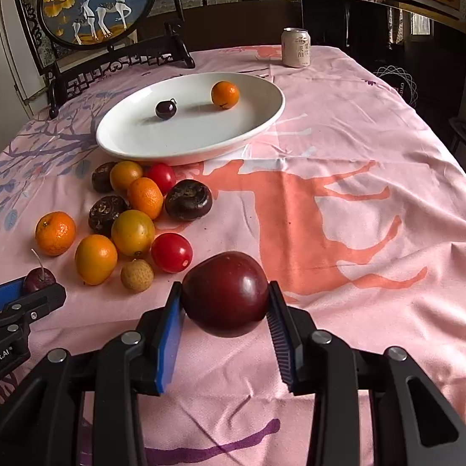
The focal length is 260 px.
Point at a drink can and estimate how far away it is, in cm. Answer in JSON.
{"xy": [295, 38], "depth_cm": 43.2}
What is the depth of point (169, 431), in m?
0.107
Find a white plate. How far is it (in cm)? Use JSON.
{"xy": [201, 131], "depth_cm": 31.2}
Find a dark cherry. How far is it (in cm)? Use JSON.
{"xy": [225, 291], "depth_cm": 10.5}
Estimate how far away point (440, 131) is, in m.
1.003
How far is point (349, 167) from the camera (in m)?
0.244
